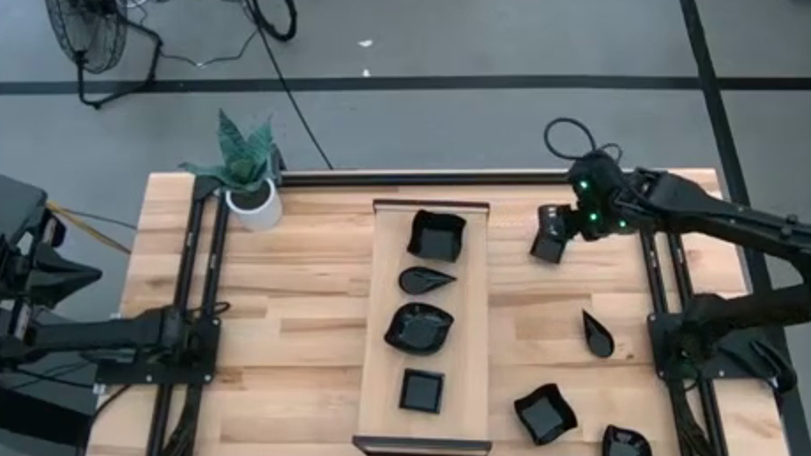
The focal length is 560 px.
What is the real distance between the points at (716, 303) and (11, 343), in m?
0.977
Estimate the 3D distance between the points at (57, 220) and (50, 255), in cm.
6.9
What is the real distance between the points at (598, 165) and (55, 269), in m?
0.729
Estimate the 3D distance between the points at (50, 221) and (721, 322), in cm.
97.8
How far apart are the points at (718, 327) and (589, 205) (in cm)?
27.9
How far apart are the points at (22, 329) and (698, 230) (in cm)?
86.5
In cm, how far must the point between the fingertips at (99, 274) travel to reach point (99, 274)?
0.1
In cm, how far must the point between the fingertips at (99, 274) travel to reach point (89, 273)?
1.2
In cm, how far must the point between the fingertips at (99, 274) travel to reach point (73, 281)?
3.0
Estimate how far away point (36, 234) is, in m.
0.727
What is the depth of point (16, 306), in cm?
68.5
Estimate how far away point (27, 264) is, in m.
0.699
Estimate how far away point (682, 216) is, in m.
0.739
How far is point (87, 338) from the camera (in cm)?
91.3
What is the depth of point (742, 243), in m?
0.718
